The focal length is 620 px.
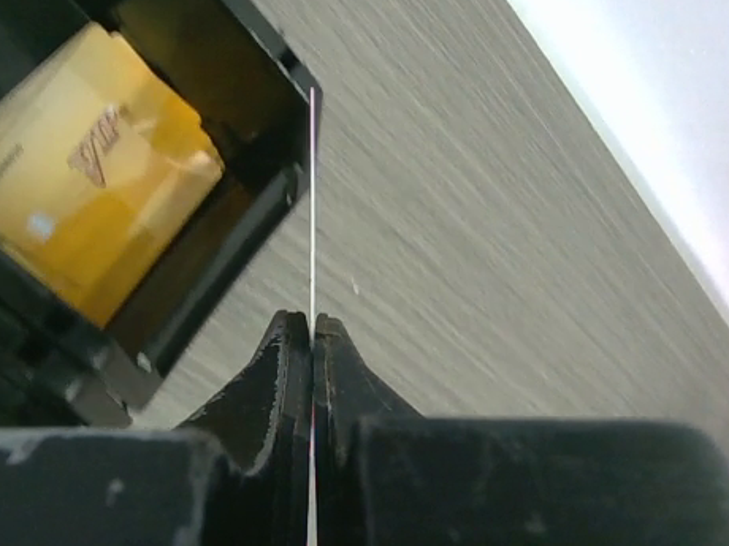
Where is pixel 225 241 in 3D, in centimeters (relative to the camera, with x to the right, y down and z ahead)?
(-5.2, -1.2, 23.2)

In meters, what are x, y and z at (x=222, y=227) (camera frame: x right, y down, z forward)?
(-0.055, -0.018, 0.239)

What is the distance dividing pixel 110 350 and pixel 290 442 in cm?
11.1

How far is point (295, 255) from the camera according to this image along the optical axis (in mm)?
305

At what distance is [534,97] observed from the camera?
0.434m

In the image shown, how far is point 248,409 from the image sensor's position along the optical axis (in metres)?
0.089

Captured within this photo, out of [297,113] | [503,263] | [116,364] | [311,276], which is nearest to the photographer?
[116,364]

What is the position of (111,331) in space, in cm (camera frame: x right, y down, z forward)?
(-9.3, 2.2, 22.3)

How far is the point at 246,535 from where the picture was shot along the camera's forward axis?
5.0 cm

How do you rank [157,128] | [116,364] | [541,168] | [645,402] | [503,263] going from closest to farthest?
[116,364] < [157,128] < [503,263] < [541,168] < [645,402]

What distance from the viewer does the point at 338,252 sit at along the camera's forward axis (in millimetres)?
323

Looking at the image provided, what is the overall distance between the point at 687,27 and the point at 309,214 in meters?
0.305

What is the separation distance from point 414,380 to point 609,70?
29.8 centimetres

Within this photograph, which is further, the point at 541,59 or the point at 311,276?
the point at 541,59

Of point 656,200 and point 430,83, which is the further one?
point 656,200

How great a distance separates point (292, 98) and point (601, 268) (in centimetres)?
34.7

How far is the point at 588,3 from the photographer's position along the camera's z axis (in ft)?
1.447

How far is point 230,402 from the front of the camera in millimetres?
91

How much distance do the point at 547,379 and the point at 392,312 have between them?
0.154 meters

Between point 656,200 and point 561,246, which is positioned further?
point 656,200

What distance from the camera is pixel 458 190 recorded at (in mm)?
382

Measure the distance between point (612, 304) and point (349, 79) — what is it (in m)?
0.292

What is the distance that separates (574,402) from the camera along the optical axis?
1.515ft
